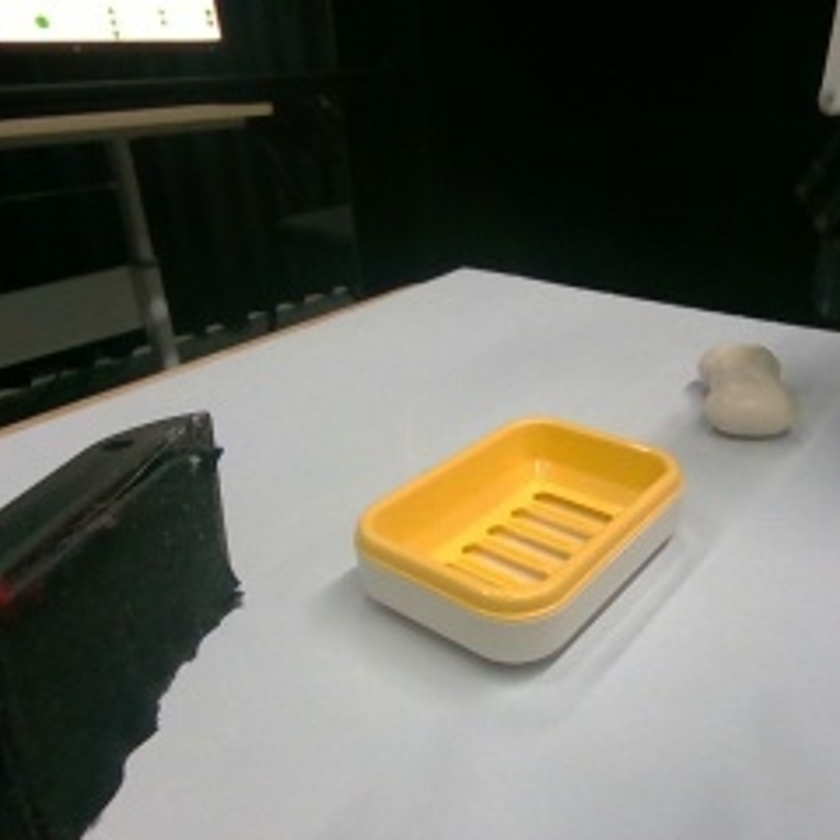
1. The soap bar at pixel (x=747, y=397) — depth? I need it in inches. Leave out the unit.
16.6
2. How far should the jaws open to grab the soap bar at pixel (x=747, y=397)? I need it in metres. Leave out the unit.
0.050
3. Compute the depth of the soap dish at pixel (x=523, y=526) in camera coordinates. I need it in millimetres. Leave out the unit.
341
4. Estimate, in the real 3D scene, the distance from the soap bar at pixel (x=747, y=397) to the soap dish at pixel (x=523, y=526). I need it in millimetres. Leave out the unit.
161
